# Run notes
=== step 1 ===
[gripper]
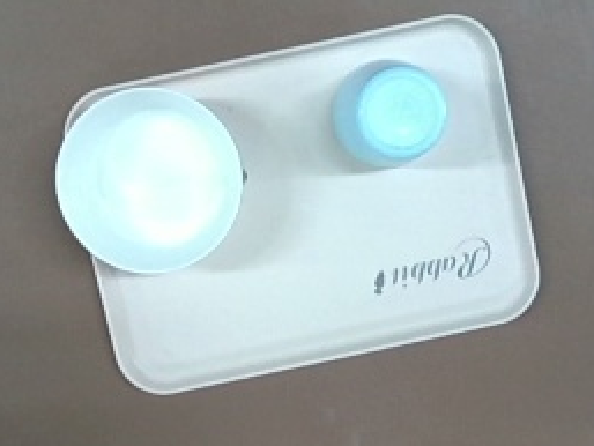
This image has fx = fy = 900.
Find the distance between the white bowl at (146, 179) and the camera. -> 24.0 inches.
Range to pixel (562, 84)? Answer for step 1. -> 24.8 inches.
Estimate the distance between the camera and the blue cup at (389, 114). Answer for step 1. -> 21.1 inches.
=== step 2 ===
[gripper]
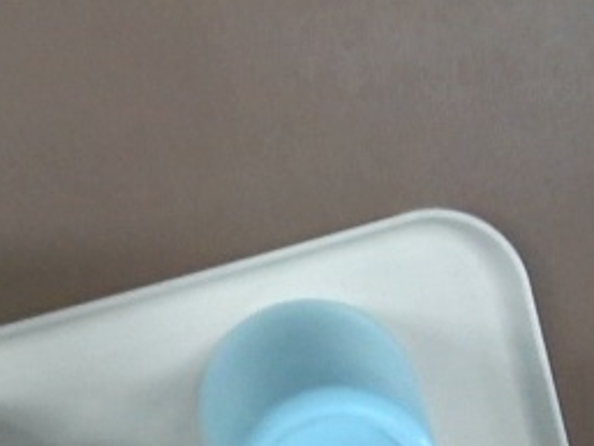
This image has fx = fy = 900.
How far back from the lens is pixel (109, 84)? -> 11.8 inches.
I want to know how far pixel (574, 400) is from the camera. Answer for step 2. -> 12.8 inches.
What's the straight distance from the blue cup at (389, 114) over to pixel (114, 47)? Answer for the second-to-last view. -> 8.2 inches.
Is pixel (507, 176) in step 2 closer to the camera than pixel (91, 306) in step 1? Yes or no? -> Yes.
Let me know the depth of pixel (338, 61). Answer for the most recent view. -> 12.1 inches.
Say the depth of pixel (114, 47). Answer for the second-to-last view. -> 24.4 inches.
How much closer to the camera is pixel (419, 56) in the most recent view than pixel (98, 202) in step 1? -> 11.2 inches.
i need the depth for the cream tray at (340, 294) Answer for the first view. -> 25.2 inches.
